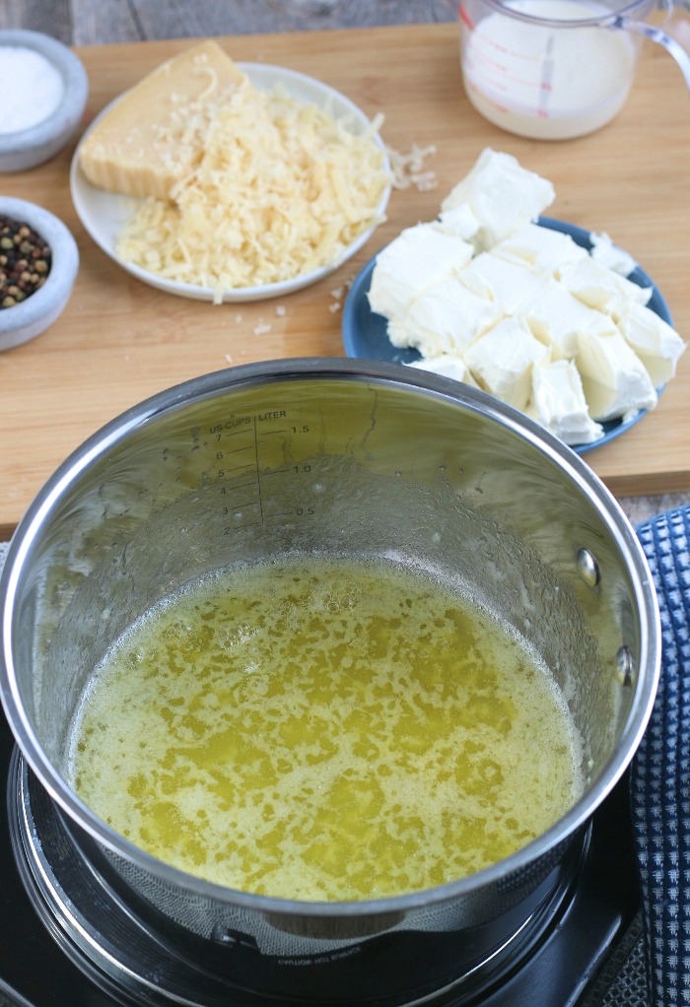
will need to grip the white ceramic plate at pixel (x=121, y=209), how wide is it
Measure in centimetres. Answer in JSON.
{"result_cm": 14.2}
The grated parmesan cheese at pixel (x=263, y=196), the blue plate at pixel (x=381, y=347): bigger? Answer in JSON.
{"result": "blue plate"}
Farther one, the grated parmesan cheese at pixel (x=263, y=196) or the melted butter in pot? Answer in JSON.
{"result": "grated parmesan cheese"}
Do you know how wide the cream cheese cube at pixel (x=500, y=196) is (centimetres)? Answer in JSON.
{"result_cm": 5.2}
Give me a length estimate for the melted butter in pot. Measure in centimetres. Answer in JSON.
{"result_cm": 18.7}
